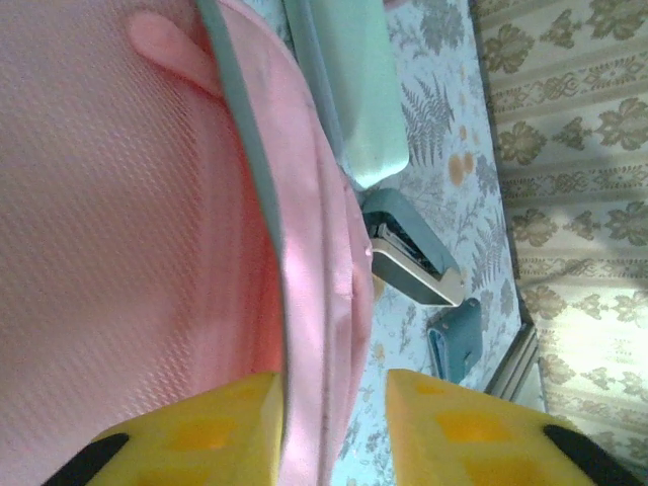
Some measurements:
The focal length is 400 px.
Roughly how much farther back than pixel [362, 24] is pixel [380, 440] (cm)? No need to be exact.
roughly 8 cm
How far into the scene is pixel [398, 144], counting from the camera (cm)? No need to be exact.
roughly 31 cm
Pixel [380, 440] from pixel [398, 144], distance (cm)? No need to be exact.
roughly 27 cm
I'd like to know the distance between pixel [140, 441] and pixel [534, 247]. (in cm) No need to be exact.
roughly 71 cm
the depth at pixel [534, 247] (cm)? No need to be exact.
roughly 66 cm
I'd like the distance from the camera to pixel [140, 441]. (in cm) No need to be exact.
roughly 6 cm
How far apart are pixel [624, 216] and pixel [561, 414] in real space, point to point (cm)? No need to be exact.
roughly 41 cm
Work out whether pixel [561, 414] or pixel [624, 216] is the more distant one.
pixel [561, 414]
